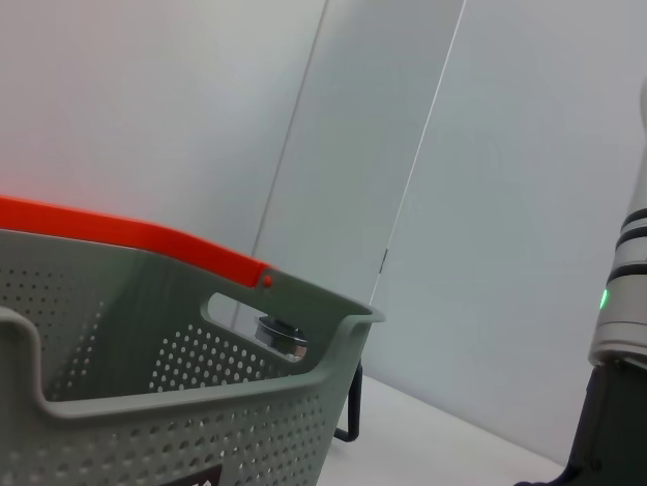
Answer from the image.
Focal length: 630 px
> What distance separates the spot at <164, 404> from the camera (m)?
Depth: 0.262 m.
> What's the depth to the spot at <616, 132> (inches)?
It's 36.3 in away.
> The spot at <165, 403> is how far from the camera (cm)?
About 26.3 cm.
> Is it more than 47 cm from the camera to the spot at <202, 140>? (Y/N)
Y
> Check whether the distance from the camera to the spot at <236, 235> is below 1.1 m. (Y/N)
Y
